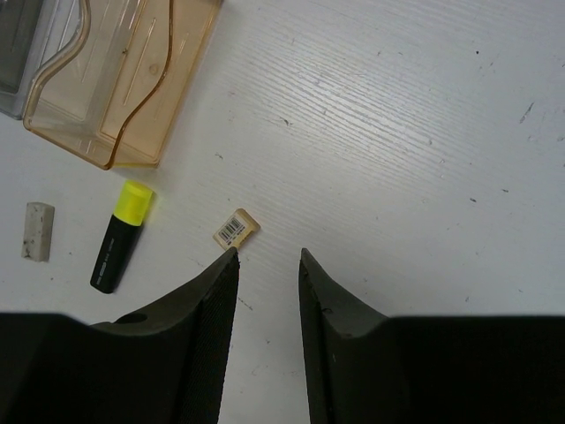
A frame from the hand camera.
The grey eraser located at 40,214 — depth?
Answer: ~31.8 cm
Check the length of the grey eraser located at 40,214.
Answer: ~5.5 cm
